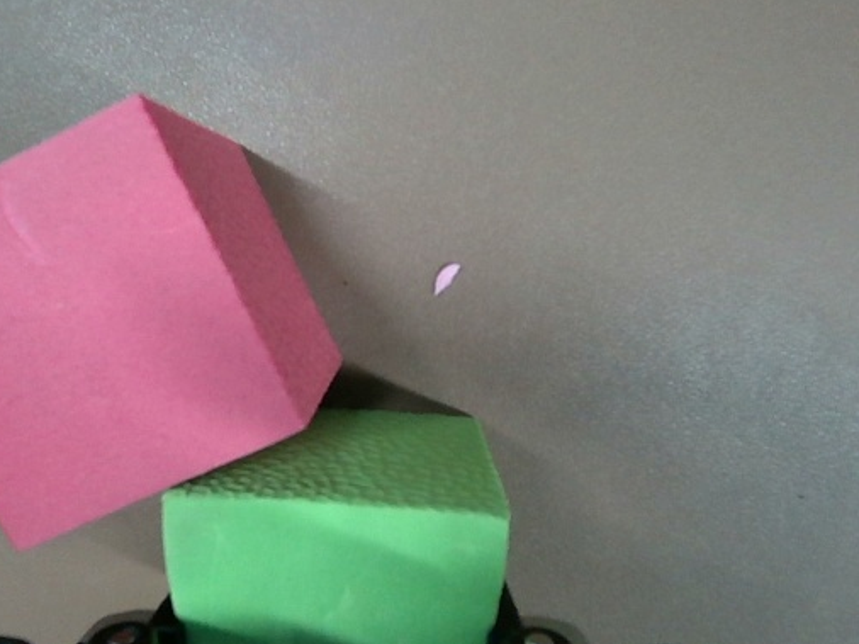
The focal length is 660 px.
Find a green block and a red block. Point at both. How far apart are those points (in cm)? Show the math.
Green block: at (333, 575), depth ~ 11.3 cm
Red block: at (78, 318), depth ~ 10.7 cm
Offset in the image plane ~ 6.0 cm
Depth offset = 11.3 - 10.7 = 0.6 cm
Distance = sqrt(offset in the image plane**2 + depth offset**2) = sqrt(6.0**2 + 0.6**2) = 6.0 cm
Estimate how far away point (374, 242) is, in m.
0.16
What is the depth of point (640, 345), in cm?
16.6
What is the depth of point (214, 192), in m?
0.12
